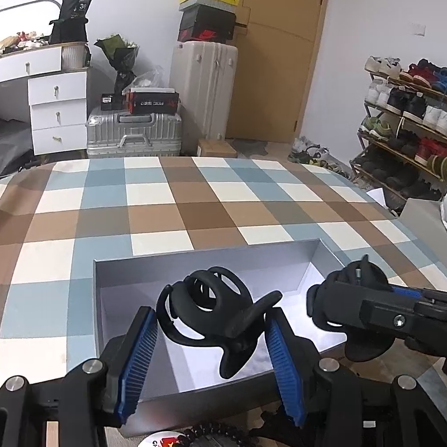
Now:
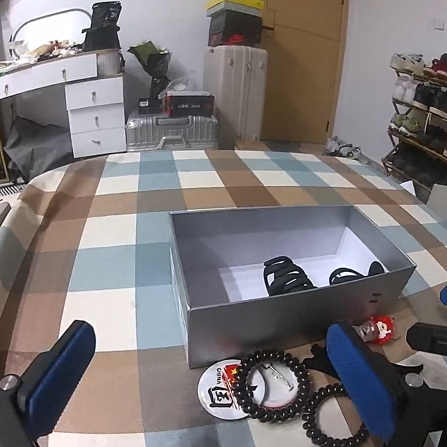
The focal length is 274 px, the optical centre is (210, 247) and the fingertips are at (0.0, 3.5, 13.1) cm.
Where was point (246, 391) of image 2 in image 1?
out of view
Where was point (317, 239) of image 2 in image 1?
[277, 276]
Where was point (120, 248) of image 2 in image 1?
[54, 285]
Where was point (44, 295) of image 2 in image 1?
out of view
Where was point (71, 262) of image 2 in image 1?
[3, 301]
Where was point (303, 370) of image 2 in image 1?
[249, 443]
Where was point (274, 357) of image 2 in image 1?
[216, 432]
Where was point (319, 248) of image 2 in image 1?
[278, 285]
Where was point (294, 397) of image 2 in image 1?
out of view
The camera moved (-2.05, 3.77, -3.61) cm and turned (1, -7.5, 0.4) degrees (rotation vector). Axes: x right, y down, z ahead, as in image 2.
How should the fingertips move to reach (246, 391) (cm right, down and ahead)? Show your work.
Match in image 1: out of view, so can't triangulate
Depth ~ 14.6 cm
Right of the camera ~ 2.2 cm
Down from the camera ~ 8.6 cm
Offset = (right, down, depth) - fingertips = (2.2, 8.6, 14.6) - (0.0, 3.5, 13.1) = (2.2, 5.1, 1.5) cm
Between the fingers? no
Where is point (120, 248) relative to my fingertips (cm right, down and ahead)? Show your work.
Match in image 1: (54, 285)
Lens distortion: too large to triangulate
Depth ~ 26.9 cm
Right of the camera ~ -9.1 cm
Down from the camera ~ 0.2 cm
Offset = (right, down, depth) - fingertips = (-9.1, 0.2, 26.9) - (0.0, 3.5, 13.1) = (-9.1, -3.3, 13.8) cm
Between the fingers? no
